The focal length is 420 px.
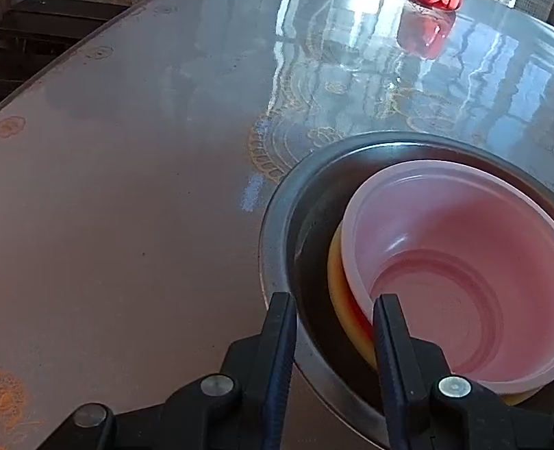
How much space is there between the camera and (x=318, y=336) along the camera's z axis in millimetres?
145

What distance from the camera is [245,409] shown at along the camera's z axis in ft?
0.258

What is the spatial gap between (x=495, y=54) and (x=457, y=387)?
1.791 feet

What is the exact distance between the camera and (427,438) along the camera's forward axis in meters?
0.069

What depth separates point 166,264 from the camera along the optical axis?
20.5 cm

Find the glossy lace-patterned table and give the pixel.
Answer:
(96, 196)

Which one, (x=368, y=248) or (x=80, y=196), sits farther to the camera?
(x=80, y=196)

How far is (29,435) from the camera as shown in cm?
13.7

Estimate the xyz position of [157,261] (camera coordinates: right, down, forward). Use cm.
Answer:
(-6.0, 1.9, 20.5)

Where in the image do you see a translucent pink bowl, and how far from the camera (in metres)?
(472, 264), 0.204 metres

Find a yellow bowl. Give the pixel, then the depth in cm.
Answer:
(339,285), 15.0 cm

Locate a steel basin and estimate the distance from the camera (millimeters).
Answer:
(404, 144), 203 millimeters

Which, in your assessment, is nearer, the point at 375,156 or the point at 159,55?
the point at 375,156

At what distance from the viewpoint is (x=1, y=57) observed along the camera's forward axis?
105.8cm

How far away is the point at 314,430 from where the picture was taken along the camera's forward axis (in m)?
0.160

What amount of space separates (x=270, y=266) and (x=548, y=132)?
1.194 ft

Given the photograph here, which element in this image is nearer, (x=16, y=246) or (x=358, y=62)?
(x=16, y=246)

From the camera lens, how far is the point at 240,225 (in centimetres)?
22.8

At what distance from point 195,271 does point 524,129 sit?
0.336m

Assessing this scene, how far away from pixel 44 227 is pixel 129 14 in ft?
0.980

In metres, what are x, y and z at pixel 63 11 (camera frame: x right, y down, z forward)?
(-0.773, -0.715, 1.198)
